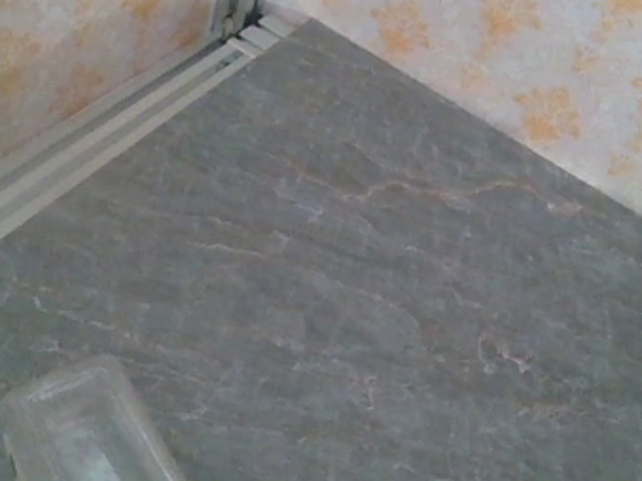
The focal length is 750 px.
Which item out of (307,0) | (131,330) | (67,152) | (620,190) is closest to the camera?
(131,330)

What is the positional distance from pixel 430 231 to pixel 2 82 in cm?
30.7

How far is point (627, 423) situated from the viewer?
18.56 inches

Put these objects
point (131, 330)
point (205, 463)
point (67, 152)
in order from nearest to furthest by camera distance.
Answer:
point (205, 463) < point (131, 330) < point (67, 152)

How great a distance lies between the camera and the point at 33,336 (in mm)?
398

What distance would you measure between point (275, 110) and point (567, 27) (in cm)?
23.1

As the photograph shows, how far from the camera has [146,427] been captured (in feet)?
1.074

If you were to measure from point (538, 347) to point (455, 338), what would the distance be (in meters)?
0.061

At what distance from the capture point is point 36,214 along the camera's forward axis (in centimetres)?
44.8

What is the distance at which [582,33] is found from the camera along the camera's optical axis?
0.559 meters

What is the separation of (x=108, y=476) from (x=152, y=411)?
8.3cm

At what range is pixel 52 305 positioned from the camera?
412 millimetres

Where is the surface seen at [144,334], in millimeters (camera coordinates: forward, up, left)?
(417, -52, 98)

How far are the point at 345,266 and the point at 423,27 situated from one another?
24.7 centimetres

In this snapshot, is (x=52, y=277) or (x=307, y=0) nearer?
(x=52, y=277)

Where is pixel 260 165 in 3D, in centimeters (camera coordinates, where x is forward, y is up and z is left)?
(52.9, 5.3, 4.3)

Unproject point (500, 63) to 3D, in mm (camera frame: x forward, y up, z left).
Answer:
(606, 145, -147)

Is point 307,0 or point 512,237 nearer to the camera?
point 512,237

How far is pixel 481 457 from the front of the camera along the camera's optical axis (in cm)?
42.6

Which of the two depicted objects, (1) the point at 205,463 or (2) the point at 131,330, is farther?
(2) the point at 131,330

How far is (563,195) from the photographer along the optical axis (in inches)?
23.82

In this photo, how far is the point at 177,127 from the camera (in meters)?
0.530
